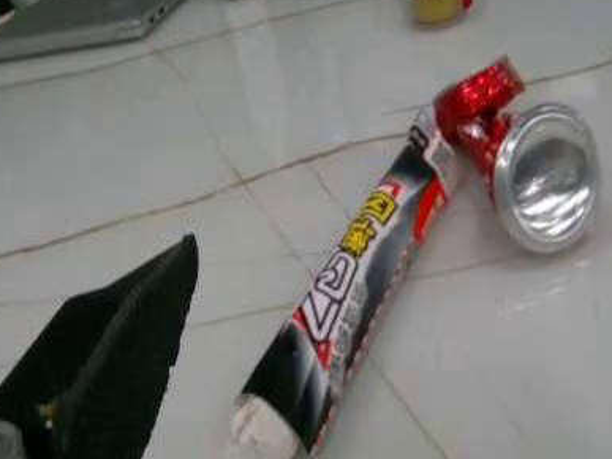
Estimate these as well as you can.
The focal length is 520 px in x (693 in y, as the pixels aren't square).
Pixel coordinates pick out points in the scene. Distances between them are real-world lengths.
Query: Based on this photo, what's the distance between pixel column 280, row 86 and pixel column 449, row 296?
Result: 27 cm
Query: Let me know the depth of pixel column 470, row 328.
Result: 24 cm
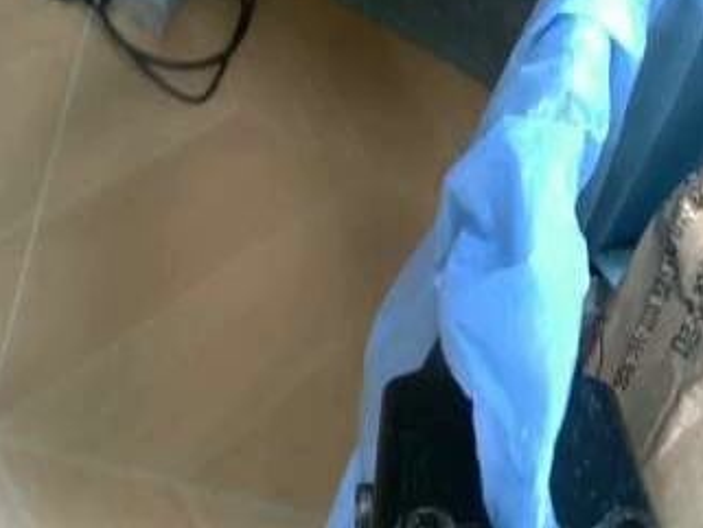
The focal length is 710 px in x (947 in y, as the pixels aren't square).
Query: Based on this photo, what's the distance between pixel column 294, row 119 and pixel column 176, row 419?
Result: 36 cm
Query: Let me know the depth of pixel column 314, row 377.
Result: 91 cm
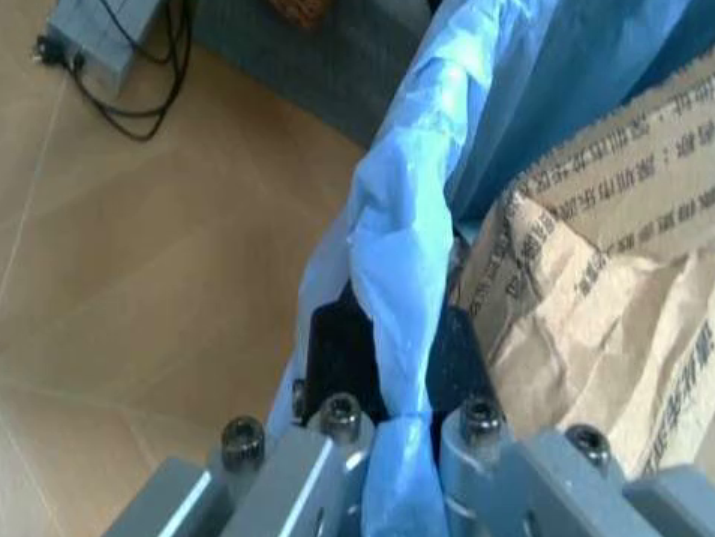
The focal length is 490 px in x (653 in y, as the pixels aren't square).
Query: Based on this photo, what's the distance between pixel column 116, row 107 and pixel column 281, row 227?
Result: 35 cm
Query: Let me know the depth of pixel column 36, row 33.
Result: 85 cm
